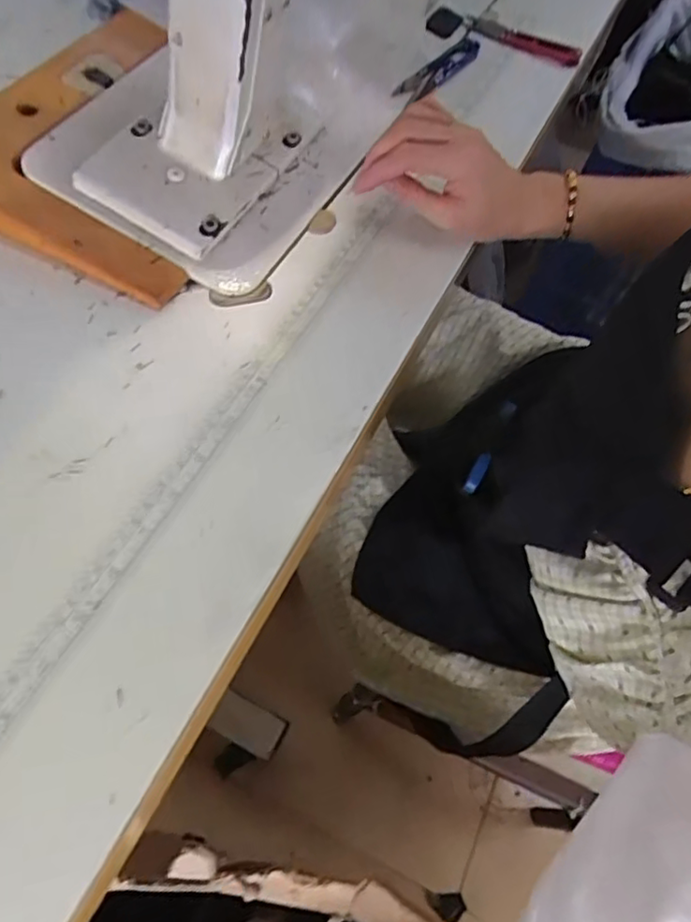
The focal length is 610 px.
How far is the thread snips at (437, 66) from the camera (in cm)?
54.4
